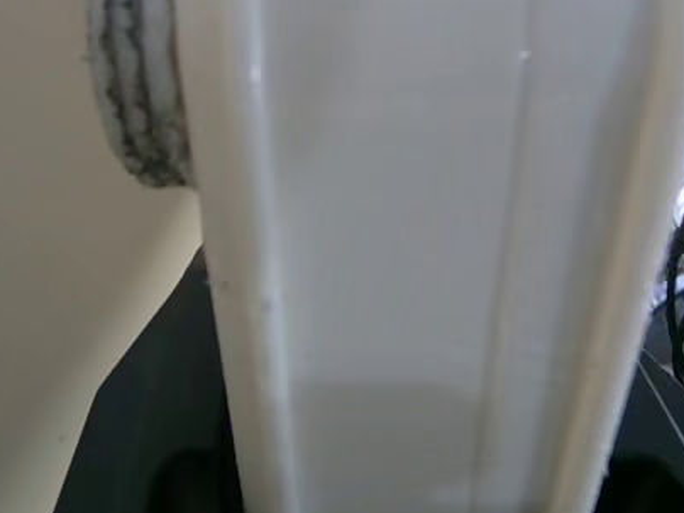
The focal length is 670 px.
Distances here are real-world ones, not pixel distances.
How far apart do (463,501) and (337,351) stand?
18mm

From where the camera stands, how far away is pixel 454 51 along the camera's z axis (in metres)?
0.05

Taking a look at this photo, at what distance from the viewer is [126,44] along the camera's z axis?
0.180 feet

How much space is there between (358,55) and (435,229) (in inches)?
0.60

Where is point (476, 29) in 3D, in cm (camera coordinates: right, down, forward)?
(1.1, -1.8, 5.2)

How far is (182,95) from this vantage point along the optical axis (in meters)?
0.06

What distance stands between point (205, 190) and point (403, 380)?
2.3 centimetres

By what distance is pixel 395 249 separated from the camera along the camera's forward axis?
0.180ft

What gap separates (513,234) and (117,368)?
0.133 ft

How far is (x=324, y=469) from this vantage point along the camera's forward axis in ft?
0.20

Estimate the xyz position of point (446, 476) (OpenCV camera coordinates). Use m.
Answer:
(0.009, 0.019, 0.060)

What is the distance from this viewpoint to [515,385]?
0.190 ft

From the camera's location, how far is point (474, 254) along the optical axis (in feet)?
0.18

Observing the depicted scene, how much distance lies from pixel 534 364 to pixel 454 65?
0.03m

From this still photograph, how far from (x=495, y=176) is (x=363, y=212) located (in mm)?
11

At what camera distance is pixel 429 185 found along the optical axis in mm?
54

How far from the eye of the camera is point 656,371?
7.0 cm

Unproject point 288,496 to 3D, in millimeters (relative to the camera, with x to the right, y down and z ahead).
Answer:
(-5, 21, 60)
